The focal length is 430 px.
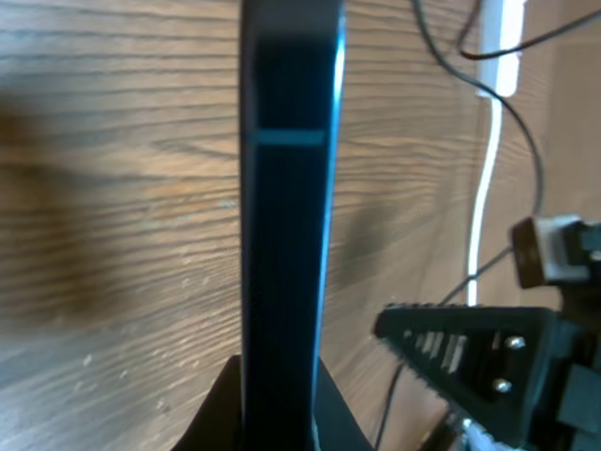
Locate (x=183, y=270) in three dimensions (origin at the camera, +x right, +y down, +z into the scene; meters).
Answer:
(-0.055, 0.021, 0.195)

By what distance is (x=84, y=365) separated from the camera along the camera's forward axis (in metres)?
0.161

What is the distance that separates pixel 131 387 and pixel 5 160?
0.108 m

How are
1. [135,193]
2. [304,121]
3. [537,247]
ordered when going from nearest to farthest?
1. [304,121]
2. [135,193]
3. [537,247]

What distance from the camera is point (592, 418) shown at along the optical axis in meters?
0.196

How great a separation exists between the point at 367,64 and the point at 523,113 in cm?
48.7

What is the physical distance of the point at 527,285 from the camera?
27.4cm

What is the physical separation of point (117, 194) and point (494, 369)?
7.57 inches

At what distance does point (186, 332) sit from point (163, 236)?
51 millimetres

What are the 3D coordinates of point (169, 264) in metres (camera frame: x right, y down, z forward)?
(-0.059, 0.017, 0.188)

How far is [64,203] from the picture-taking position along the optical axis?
14.7cm

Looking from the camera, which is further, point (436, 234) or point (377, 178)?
point (436, 234)

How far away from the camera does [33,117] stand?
134mm

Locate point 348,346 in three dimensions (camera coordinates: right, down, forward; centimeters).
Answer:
(3.7, 9.5, 33.9)

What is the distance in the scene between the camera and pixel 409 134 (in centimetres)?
36.8

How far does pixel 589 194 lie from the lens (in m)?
0.820

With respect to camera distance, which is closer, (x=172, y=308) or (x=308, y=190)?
(x=308, y=190)

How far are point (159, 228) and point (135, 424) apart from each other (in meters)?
0.089

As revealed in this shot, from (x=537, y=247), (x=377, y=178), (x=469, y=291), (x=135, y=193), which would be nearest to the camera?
(x=135, y=193)

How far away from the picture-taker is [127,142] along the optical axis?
0.163 metres

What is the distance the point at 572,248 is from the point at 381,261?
0.476ft

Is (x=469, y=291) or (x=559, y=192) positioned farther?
(x=559, y=192)

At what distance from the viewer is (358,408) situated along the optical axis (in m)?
0.369
